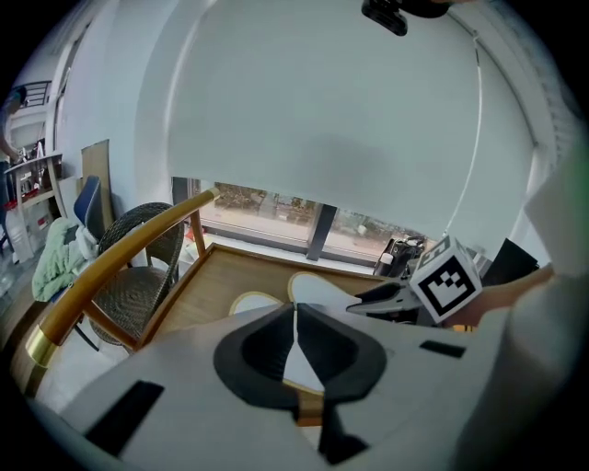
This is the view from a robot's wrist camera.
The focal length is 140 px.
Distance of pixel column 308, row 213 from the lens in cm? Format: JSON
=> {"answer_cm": 92.2}
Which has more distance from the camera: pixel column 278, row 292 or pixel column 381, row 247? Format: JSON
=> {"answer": "pixel column 381, row 247"}
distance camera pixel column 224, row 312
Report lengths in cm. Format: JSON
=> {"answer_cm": 20.6}
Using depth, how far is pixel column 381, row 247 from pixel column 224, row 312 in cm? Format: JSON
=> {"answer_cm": 119.2}
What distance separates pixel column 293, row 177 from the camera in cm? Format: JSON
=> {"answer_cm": 58.6}
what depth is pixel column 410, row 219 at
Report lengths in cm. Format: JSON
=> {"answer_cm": 63.6}
